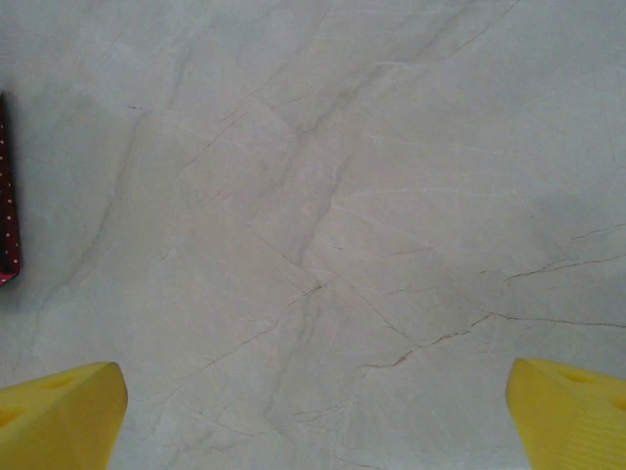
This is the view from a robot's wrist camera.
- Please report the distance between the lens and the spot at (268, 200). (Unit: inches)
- Somewhere near 8.6 inches.
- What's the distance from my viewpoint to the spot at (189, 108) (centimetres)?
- 25.0 centimetres or so.
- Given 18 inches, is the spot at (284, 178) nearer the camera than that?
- Yes.
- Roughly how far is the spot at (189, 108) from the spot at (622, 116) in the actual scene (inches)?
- The distance is about 8.9 inches.
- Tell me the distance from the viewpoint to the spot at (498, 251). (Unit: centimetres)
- 15.6 centimetres, roughly.
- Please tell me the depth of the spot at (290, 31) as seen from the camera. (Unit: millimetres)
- Around 207 millimetres.
